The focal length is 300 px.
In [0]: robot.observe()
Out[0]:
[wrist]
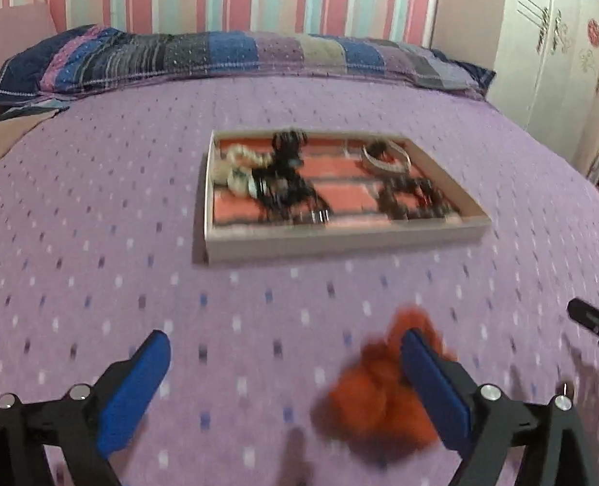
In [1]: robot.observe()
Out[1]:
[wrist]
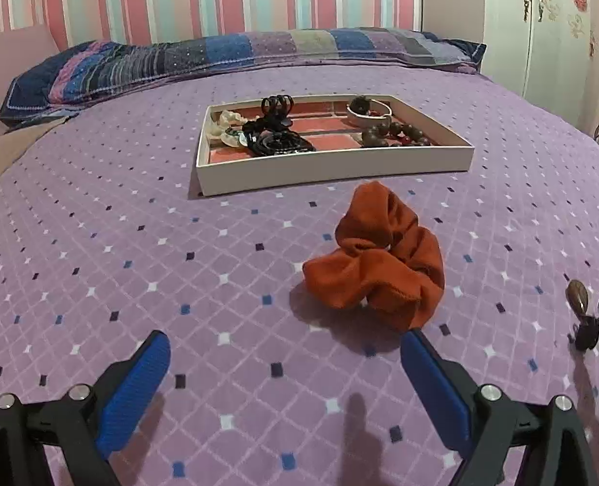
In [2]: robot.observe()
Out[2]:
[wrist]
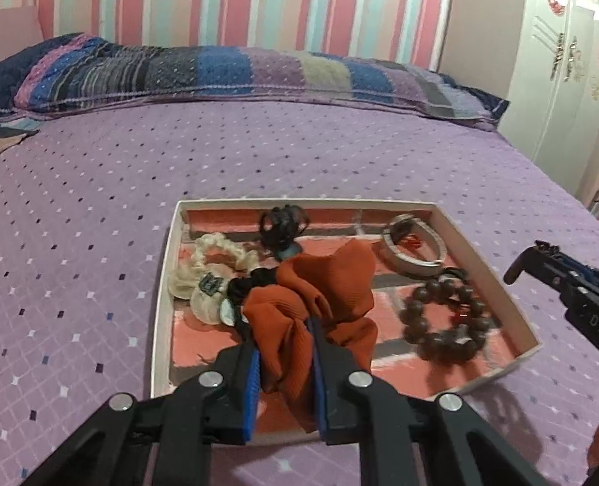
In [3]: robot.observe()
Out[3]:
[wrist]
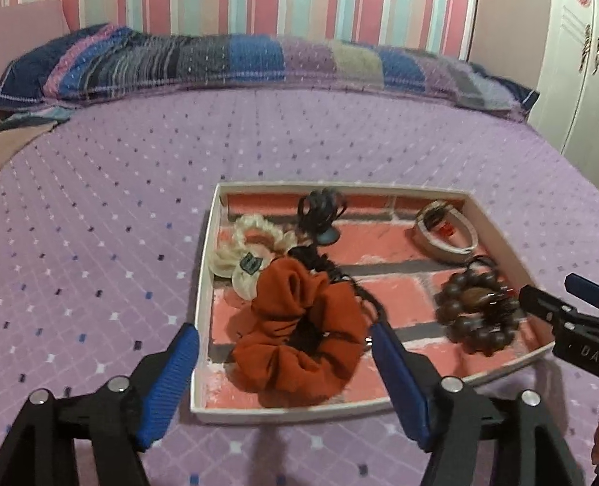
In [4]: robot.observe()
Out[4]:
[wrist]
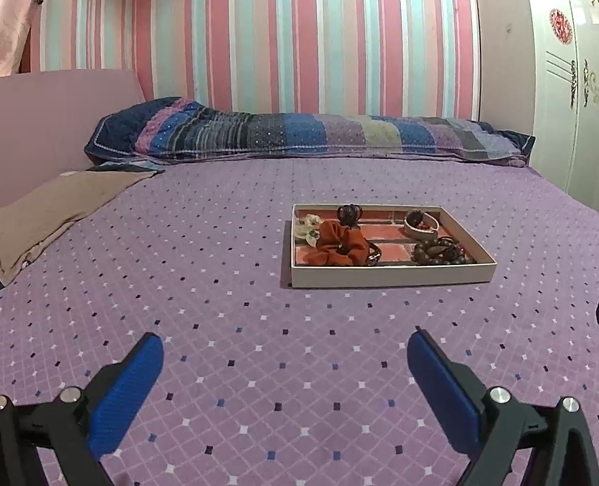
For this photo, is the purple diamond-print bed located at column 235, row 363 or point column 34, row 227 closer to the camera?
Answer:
The purple diamond-print bed located at column 235, row 363.
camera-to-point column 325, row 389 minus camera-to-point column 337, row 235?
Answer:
-0.195 meters.
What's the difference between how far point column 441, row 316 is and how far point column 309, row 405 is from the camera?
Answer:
0.107 meters.
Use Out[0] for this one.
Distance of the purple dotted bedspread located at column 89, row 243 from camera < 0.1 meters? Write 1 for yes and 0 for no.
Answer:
0
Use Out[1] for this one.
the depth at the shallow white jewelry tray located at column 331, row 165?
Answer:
0.298 meters.
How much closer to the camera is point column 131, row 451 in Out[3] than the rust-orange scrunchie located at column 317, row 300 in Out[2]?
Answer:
0.080 meters.
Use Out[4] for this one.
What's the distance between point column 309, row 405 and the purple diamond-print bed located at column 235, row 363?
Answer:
0.091 meters.
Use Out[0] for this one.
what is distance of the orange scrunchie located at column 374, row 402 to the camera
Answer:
0.147 meters.
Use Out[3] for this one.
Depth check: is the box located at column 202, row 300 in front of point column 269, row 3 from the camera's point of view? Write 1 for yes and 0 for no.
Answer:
1
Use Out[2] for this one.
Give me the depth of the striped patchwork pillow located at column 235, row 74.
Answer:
0.778 meters.
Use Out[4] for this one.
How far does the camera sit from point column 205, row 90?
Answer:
1.643 meters.
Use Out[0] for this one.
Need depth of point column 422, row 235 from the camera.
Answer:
0.297 meters.
